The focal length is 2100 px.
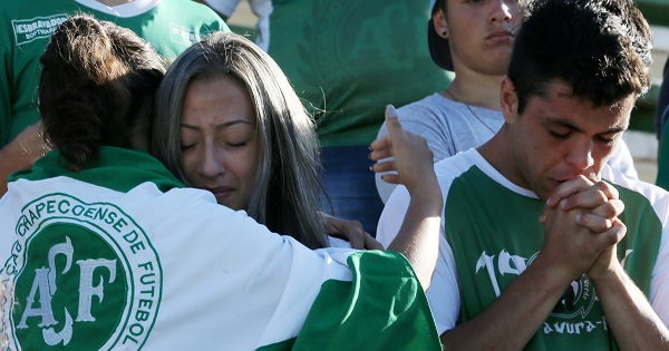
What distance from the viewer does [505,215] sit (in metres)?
5.35

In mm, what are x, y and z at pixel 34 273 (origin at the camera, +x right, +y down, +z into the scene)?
(-661, 216, 4613)

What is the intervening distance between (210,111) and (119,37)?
0.97 ft

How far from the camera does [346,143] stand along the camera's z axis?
7637 mm

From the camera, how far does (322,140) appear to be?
25.2 feet

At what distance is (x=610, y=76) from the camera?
210 inches

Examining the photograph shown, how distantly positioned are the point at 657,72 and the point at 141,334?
8.61 meters

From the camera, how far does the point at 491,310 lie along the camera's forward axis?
498 centimetres

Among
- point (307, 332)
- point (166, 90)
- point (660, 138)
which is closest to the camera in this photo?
point (307, 332)

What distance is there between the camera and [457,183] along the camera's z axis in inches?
213

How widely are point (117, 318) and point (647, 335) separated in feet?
4.50

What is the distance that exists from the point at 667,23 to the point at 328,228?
294 inches

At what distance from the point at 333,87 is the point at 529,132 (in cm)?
236

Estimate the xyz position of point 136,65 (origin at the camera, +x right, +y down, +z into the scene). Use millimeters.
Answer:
(-488, -272, 5168)

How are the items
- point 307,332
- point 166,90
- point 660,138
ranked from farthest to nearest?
point 660,138 > point 166,90 > point 307,332

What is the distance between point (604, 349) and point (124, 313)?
1.30m

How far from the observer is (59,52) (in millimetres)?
4938

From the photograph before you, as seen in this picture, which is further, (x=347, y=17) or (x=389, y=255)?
(x=347, y=17)

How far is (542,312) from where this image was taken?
4964mm

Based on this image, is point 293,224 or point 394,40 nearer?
point 293,224

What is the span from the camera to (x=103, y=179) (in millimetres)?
4677

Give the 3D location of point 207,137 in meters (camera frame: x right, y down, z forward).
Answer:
(-0.32, -0.09, 5.24)

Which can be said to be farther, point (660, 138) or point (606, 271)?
point (660, 138)
